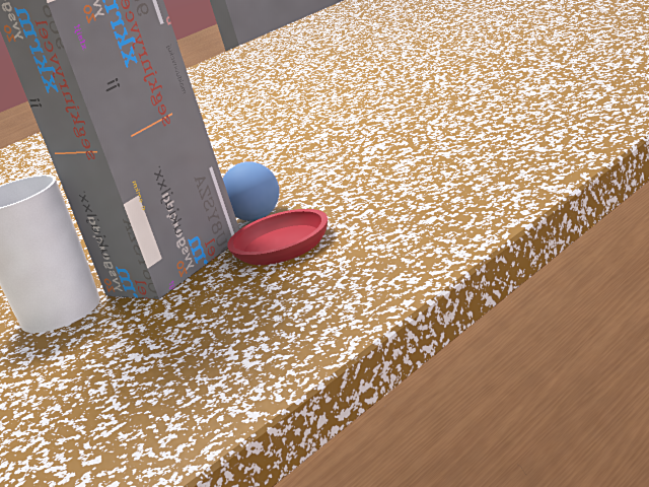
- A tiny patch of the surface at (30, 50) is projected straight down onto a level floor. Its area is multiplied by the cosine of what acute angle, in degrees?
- Approximately 90 degrees.
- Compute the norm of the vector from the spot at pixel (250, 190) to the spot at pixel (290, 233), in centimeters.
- Approximately 4.6 cm.
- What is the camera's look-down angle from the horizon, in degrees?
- Approximately 22 degrees.
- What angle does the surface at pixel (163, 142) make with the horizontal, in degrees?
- Approximately 90 degrees.
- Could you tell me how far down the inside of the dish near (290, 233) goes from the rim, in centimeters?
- Approximately 0.8 cm.
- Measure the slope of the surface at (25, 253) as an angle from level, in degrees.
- Approximately 89 degrees.
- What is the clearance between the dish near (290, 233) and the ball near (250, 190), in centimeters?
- Approximately 1.4 cm.
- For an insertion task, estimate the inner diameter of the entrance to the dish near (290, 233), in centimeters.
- Approximately 5.7 cm.
